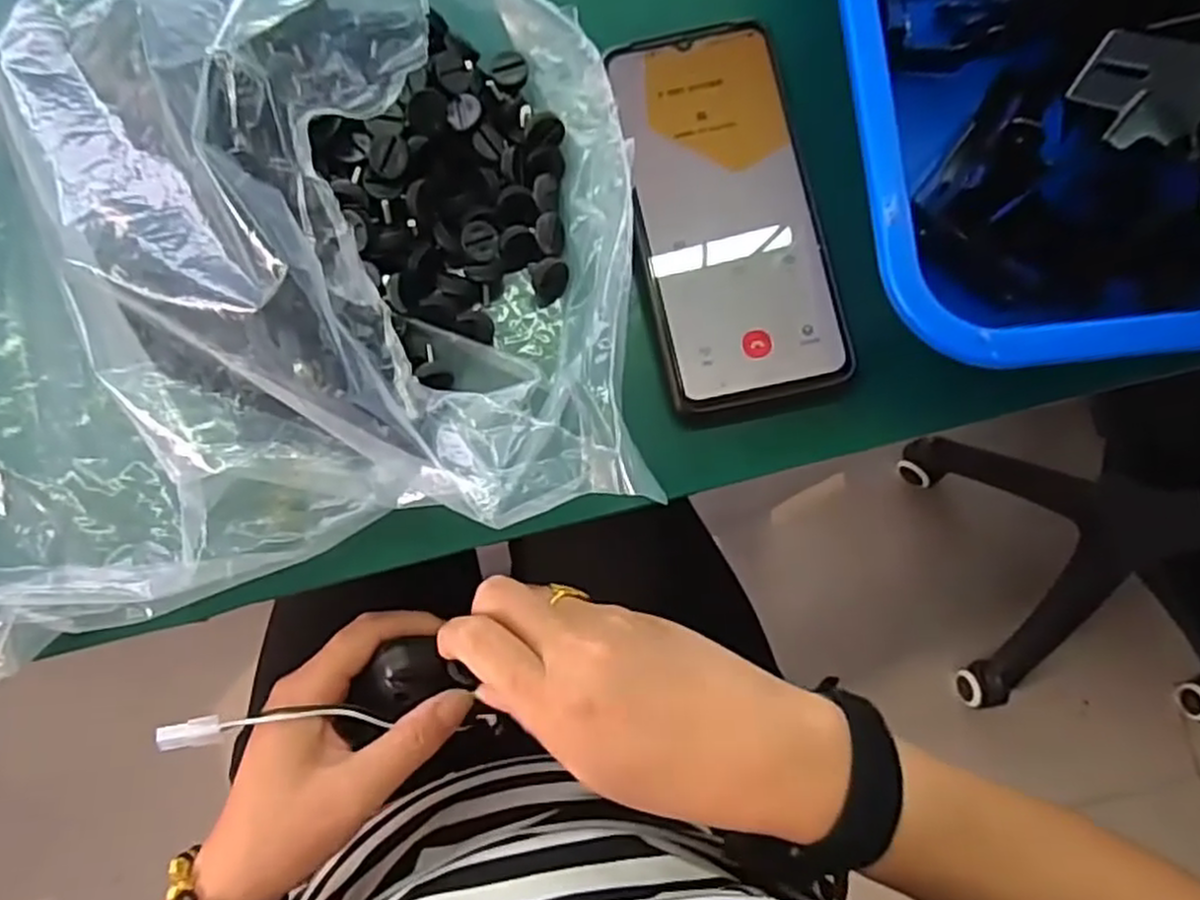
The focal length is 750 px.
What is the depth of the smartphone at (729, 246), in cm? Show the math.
Opposite edges: (676, 35), (770, 403)
True size across the line of sight ≈ 15.7 cm
Size in pixels = √((770 - 676)² + (403 - 35)²) = 380 px
Distance = focal length · true size / size in pixels = 750 · 15.7 / 380 = 31.0 cm
